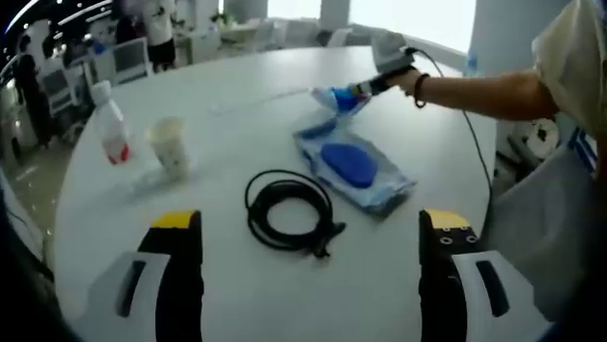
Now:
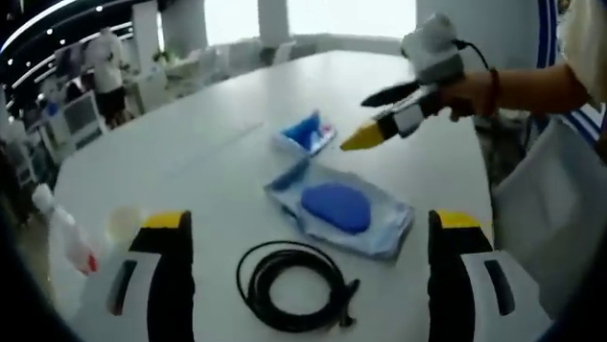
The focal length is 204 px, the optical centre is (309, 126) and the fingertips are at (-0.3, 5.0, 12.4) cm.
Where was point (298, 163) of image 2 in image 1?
[326, 123]
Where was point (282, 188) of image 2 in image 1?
[307, 138]
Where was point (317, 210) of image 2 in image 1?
[331, 161]
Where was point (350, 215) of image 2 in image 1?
[356, 172]
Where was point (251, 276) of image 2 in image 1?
[258, 193]
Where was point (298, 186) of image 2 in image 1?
[321, 140]
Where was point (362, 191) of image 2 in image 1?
[374, 158]
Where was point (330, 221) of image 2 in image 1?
[339, 172]
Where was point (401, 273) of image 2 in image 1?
[385, 231]
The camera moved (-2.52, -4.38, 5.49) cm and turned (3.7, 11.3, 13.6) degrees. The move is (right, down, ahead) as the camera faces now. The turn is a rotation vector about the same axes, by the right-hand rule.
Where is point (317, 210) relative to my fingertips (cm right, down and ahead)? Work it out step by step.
Same point in image 1: (331, 161)
Lens distortion: too large to triangulate
Depth ≈ 26.8 cm
Right of the camera ≈ 1.2 cm
Down from the camera ≈ 11.8 cm
Offset = (right, down, depth) - fingertips = (1.2, 11.8, 26.8) - (-0.3, 5.0, 12.4) = (1.5, 6.8, 14.4) cm
Between the fingers? no
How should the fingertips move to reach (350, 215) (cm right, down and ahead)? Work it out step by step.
Same point in image 1: (356, 172)
Lens distortion: too large to triangulate
Depth ≈ 25.6 cm
Right of the camera ≈ 5.6 cm
Down from the camera ≈ 12.2 cm
Offset = (right, down, depth) - fingertips = (5.6, 12.2, 25.6) - (-0.3, 5.0, 12.4) = (5.9, 7.2, 13.2) cm
Between the fingers? no
